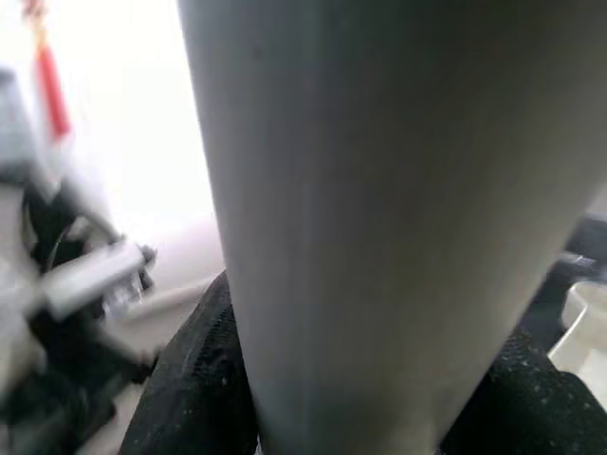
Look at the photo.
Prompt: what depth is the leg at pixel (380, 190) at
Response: 4.3 centimetres.

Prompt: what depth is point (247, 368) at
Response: 6.3 centimetres.

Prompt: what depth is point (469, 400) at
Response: 6.4 centimetres.

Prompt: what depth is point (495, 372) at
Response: 6.3 centimetres.

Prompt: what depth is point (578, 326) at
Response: 35.4 centimetres.

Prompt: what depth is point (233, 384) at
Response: 6.1 centimetres.

